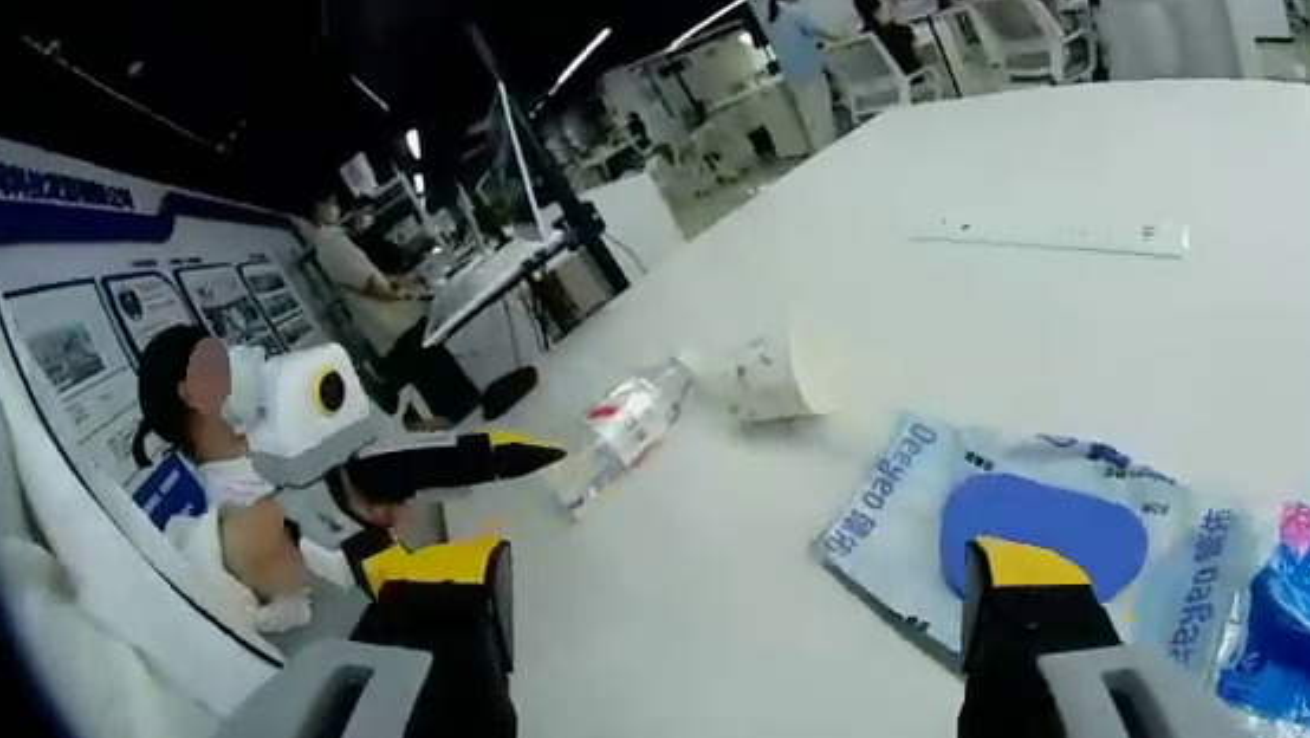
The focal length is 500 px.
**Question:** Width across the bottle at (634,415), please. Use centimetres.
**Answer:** 6

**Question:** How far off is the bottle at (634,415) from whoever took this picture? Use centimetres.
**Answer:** 39

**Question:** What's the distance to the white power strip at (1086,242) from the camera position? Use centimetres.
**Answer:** 35

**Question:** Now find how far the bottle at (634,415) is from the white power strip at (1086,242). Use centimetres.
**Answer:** 41

